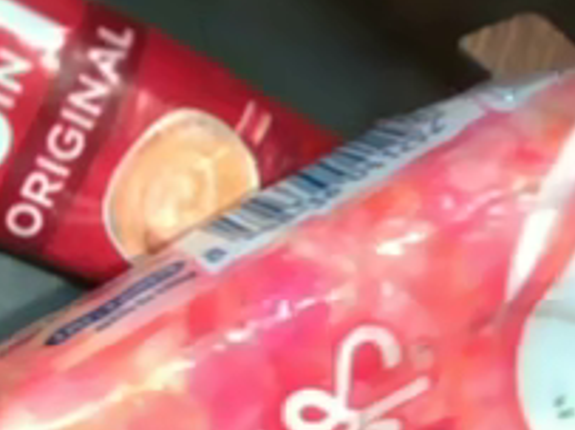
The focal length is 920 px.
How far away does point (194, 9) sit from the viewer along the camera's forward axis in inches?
4.36

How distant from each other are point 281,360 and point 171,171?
26 millimetres

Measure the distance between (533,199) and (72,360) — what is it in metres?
0.04

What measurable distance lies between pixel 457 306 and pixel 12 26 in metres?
0.05

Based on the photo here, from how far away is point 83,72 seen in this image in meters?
0.09

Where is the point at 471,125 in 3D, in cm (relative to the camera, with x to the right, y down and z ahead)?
(1.7, -0.8, 8.7)

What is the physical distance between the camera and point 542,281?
0.09 metres

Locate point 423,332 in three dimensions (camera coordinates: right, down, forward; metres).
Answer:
(0.012, 0.011, 0.084)

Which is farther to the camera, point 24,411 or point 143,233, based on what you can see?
point 143,233

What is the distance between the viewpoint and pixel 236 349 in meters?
0.08

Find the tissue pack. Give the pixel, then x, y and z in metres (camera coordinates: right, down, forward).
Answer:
(392, 377), at (0.009, 0.015, 0.083)

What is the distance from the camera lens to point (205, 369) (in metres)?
0.08

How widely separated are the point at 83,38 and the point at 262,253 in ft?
0.10

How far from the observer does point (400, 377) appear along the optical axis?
84mm

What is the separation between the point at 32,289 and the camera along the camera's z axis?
102 millimetres

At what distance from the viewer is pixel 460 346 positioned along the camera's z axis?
8.6 centimetres
